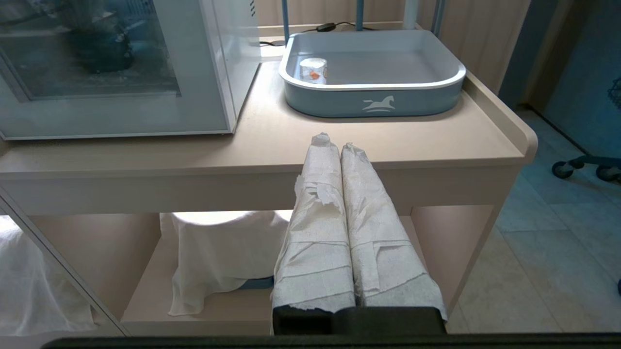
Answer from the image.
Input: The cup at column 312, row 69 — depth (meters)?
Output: 0.581 m.
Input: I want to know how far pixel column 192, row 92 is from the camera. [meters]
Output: 0.466 m.
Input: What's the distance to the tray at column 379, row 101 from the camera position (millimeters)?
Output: 540 mm.
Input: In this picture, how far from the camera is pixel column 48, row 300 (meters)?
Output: 0.783 m.
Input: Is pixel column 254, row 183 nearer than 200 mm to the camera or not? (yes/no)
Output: No.
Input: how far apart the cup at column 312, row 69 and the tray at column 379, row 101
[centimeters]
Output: 13.9 cm.
